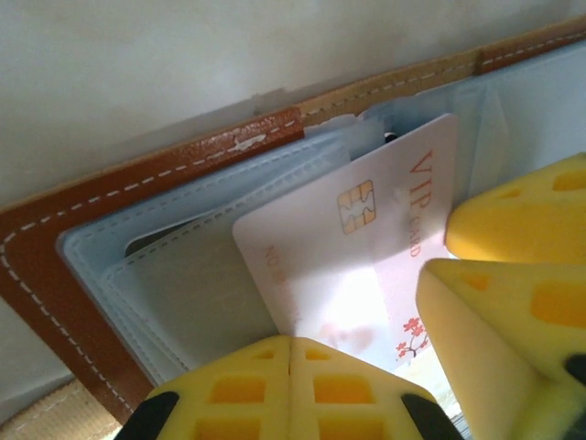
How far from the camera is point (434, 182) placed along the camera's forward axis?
8.7cm

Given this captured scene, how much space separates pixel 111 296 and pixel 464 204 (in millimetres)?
86

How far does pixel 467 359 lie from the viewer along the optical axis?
0.068 meters

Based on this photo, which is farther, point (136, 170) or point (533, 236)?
point (533, 236)

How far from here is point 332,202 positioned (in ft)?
0.249

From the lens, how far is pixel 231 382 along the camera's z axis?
7.2cm

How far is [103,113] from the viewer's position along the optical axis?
5.5 cm

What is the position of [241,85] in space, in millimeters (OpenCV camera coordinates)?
(-8, -24, 63)

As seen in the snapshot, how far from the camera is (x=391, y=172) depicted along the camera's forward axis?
0.260ft

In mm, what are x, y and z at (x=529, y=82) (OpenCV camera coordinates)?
(60, -35, 88)

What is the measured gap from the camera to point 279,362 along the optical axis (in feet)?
0.248

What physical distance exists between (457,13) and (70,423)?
123 mm

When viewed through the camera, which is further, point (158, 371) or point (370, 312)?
point (370, 312)

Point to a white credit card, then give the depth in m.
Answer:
(366,229), 0.084 m

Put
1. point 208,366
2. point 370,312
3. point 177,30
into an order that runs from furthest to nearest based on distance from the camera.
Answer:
point 370,312
point 208,366
point 177,30

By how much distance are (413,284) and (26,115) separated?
9.6 cm

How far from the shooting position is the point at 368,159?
0.244 feet
